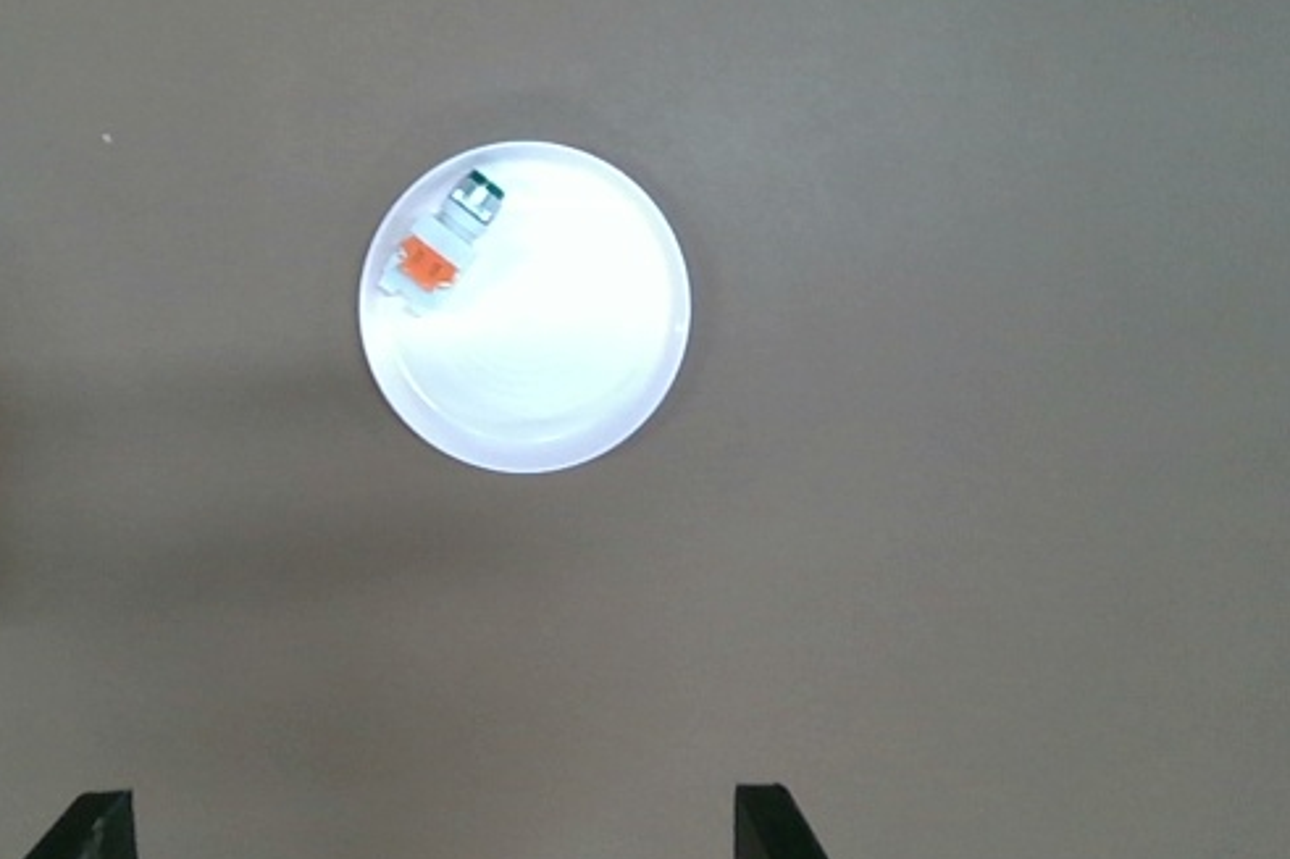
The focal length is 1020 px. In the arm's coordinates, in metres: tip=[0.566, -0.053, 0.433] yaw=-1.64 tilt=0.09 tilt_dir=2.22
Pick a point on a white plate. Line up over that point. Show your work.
White plate: pixel (563, 371)
Where the gripper would land: (525, 410)
Error right in the image ≈ 0.021 m
Error up in the image ≈ 0.023 m
Image right, in the arm's axes = (cos(yaw), sin(yaw)) = (cos(-1.64), sin(-1.64)) = (-0.069, -0.998)
Image up, in the arm's axes = (-sin(yaw), cos(yaw)) = (0.998, -0.069)
Move = error right × image right + error up × image up = 0.021 × (-0.069, -0.998) + 0.023 × (0.998, -0.069) = (0.022, -0.023) m
Goal = tip + move = (0.566, -0.053) + (0.022, -0.023) = (0.588, -0.076) m
Distance to move = √(0.022² + (-0.023)²) = 0.032 m
Lined up already (within 0.02 m)? 0.032 ≥ 0.02, so no
